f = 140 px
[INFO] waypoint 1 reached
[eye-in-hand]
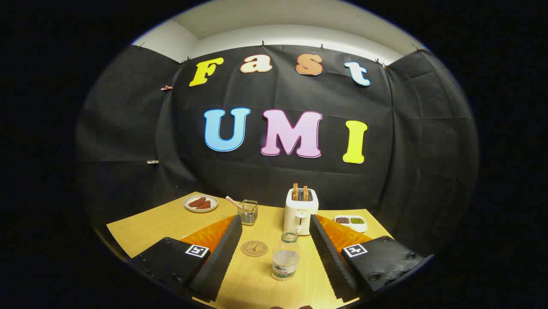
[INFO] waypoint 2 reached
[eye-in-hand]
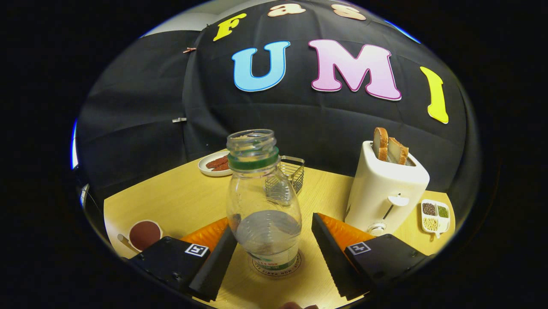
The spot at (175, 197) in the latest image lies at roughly 33.0 centimetres from the camera.
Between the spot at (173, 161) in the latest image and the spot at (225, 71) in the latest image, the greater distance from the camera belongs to the spot at (173, 161) in the latest image.
